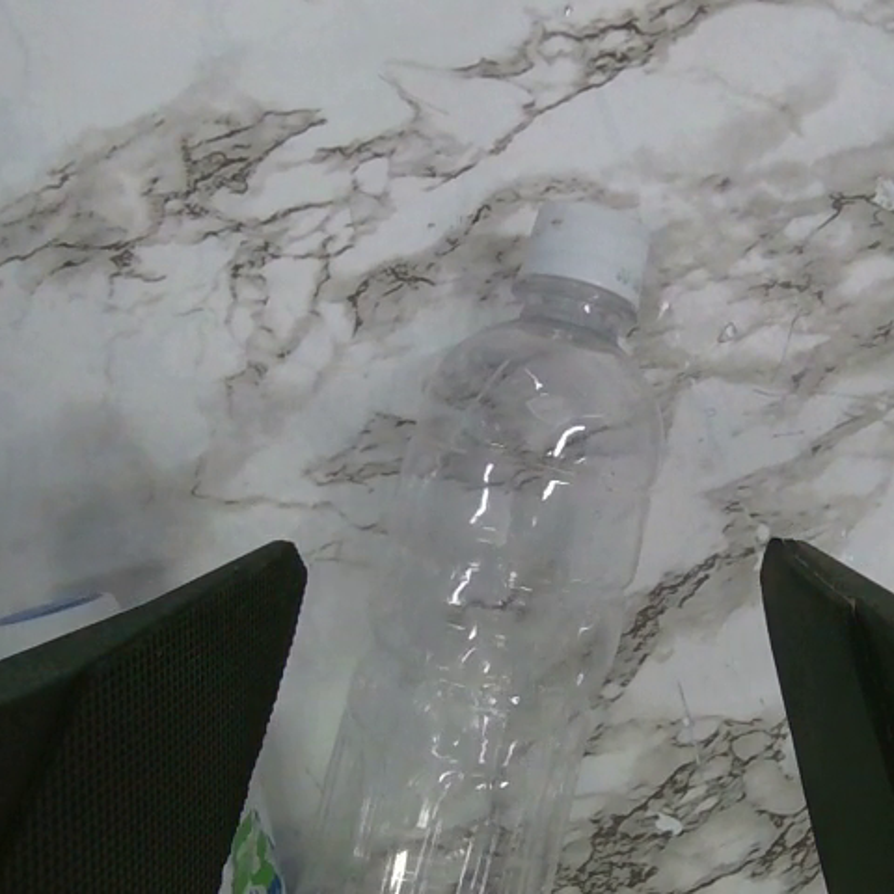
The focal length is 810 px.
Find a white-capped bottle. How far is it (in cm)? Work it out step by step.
Position in the image: (531, 460)
Edge pixels: (390, 533), (623, 591)
Span in the image = √((623 − 390)² + (591 − 533)²) = 240 px
Physical span ≈ 7.1 cm
Distance from the camera = focal length × physical span ÷ span in the image = 810 × 7.1 ÷ 240 = 24.0 cm
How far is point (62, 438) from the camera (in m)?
0.221
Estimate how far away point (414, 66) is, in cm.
22.7
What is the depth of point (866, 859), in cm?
10.1
